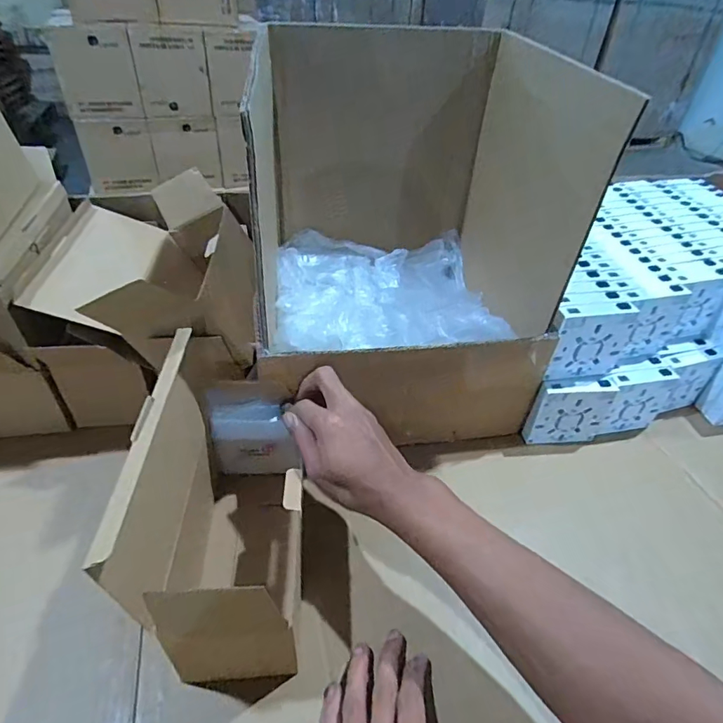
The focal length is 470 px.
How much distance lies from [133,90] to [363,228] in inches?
80.78

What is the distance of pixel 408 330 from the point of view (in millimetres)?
567

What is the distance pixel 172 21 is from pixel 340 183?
6.788 ft

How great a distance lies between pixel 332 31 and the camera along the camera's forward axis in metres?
0.524

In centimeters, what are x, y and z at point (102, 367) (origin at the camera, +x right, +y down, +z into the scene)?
(-34.1, 0.8, 62.5)

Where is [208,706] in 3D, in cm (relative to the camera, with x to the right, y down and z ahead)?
(-11.5, 25.9, 35.6)

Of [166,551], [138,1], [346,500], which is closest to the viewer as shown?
[166,551]

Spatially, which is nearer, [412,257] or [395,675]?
[395,675]

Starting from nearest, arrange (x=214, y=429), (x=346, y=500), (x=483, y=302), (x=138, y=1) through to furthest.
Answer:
(x=346, y=500), (x=214, y=429), (x=483, y=302), (x=138, y=1)

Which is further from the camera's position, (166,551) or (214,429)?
(214,429)

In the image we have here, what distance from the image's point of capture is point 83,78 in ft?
6.809

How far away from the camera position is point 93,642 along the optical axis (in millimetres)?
383

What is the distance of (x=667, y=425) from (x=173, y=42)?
2.425 m

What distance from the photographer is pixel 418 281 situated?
2.126ft

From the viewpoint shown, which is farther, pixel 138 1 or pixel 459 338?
pixel 138 1

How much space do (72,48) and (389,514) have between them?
2517 millimetres

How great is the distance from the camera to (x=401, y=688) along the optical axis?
0.351 metres

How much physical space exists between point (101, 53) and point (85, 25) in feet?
0.343

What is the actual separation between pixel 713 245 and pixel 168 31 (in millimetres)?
2355

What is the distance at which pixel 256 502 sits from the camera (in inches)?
19.27

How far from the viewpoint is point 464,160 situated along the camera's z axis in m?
0.645

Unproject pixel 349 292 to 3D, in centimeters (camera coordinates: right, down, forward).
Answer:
(-1.6, -9.0, 61.5)

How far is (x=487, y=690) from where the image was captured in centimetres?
37.6
